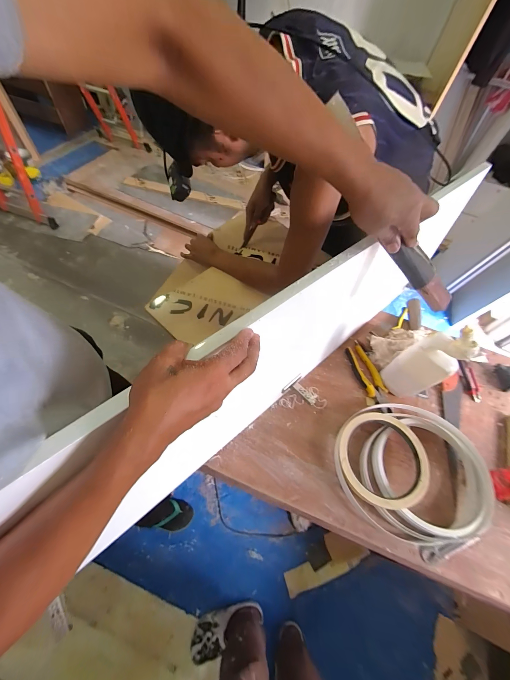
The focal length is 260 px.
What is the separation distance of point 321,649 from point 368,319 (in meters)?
1.152

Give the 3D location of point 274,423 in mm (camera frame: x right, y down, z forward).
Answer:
(46, 198, 610)

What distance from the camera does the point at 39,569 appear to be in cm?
21.7

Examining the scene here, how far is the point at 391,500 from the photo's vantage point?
1.685ft

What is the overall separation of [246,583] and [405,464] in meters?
0.899

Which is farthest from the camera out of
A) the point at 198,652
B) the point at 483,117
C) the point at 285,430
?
the point at 483,117

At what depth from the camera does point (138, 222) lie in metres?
2.083

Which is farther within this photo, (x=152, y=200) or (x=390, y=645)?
(x=152, y=200)

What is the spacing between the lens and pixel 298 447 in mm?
591

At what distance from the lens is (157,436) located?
0.758ft

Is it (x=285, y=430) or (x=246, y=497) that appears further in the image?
(x=246, y=497)

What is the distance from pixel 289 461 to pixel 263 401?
0.466 feet

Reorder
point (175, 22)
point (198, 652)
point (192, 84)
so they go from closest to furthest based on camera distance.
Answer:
point (175, 22) < point (192, 84) < point (198, 652)

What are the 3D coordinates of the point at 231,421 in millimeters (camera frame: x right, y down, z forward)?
(-53, 186, 591)

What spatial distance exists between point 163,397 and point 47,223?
8.057 feet

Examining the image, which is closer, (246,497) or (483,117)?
(246,497)

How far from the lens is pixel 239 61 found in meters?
0.222

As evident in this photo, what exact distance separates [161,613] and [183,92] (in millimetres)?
1471

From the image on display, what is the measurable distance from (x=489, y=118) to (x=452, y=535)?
8.073 ft

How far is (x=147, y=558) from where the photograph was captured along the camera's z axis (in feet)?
3.385

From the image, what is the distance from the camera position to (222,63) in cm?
22.1

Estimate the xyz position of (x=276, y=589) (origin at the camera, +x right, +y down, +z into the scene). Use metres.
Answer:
(0.084, 0.985, 1.021)

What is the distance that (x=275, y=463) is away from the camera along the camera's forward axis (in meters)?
0.564
